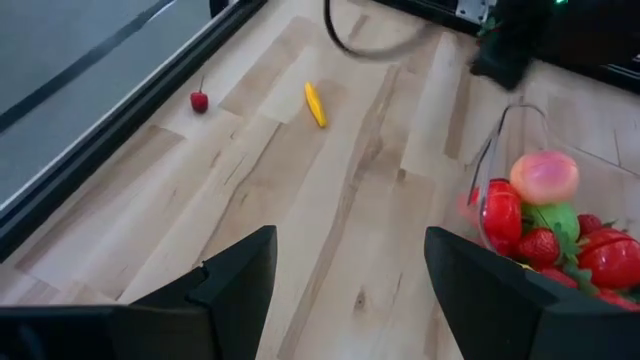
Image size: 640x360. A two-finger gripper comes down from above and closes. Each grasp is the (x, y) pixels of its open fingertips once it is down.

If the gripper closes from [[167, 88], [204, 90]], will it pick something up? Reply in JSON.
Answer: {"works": false, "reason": "misses"}

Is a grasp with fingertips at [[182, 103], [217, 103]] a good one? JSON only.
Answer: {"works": true}

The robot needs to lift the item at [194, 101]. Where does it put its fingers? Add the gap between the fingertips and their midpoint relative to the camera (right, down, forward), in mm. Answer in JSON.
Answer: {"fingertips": [[181, 107], [217, 101]], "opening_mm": 40, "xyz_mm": [-140, -89, 366]}

